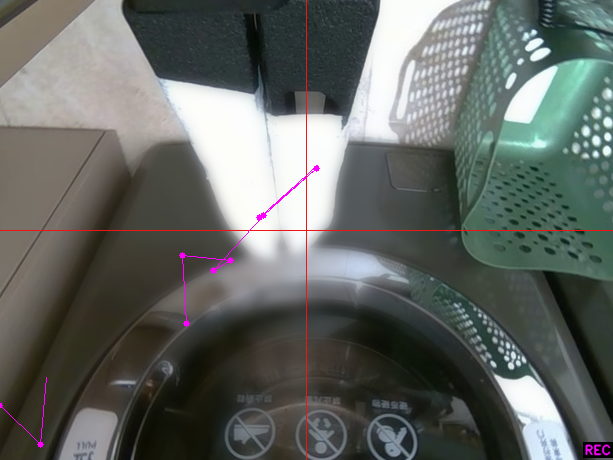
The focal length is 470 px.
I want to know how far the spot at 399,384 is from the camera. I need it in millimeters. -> ~531 millimetres
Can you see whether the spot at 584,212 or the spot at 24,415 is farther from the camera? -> the spot at 584,212
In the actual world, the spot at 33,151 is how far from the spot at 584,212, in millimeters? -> ~940 millimetres
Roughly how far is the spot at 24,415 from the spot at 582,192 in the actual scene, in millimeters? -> ~855 millimetres
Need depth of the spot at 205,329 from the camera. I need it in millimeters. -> ~573 millimetres
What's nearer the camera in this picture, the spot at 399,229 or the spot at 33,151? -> the spot at 399,229
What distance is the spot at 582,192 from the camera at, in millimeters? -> ~783 millimetres
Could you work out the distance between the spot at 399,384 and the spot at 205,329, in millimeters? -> ~235 millimetres
